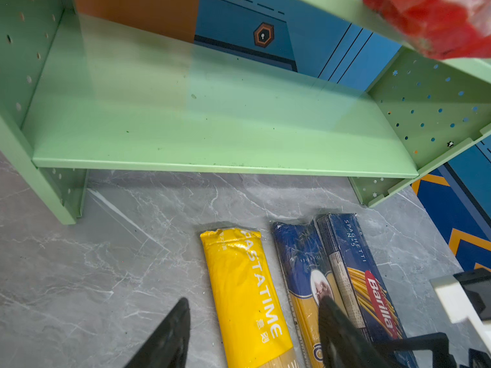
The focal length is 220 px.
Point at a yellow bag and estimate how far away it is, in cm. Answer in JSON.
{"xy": [260, 354], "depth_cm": 23.4}
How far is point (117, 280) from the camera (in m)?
0.24
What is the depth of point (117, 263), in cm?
25.3
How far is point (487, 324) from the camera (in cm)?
17.6
